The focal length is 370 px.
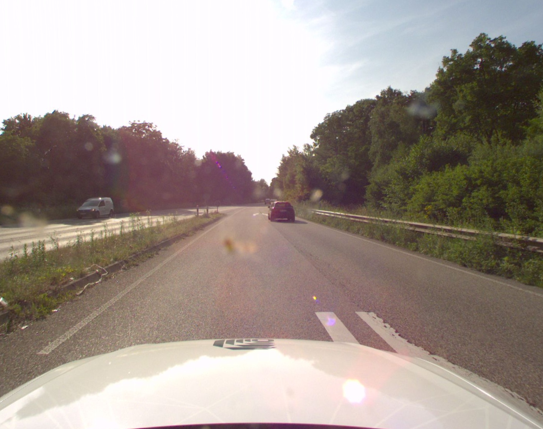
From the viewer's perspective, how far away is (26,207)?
31.4 m

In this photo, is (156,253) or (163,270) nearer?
(163,270)

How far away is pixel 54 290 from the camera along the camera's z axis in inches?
220

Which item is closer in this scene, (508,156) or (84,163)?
(508,156)

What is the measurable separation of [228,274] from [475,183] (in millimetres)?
18678

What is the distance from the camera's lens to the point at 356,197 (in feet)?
226

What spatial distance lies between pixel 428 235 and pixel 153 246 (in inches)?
317

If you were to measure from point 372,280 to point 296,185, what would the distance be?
46678mm

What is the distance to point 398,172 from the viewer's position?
3165 centimetres

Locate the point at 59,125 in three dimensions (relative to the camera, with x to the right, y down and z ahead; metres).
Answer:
(-24.97, -10.21, 40.94)

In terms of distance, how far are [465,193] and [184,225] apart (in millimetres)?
16020

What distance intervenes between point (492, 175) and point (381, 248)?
12.9 m

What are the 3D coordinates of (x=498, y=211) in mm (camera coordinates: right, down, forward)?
(11439, -181, 20130)

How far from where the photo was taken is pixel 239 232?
18.1m

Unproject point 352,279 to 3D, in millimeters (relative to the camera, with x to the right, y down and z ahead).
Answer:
(1531, 1244, 7482)

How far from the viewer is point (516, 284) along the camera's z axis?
7426mm

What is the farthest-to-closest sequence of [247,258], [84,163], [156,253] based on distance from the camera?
[84,163]
[156,253]
[247,258]

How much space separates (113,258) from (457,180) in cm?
2171

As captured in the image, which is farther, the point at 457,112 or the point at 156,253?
the point at 457,112

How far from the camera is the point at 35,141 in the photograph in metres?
37.4

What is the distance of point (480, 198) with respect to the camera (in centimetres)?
2121

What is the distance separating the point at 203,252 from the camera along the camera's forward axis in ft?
36.1

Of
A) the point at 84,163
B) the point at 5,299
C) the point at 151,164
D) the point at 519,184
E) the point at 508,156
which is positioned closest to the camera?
the point at 5,299
